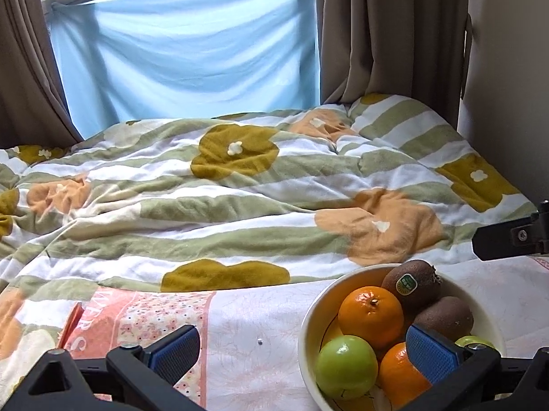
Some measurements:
Input: The large green apple near (346,365) less wide than 30 mm? True or false?
Output: false
Input: What's the depth to the flowered quilt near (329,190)?
Output: The flowered quilt is at a depth of 785 mm.
Input: Estimate the distance between the camera and the kiwi near (413,282).
Output: The distance from the camera to the kiwi near (413,282) is 309 mm.
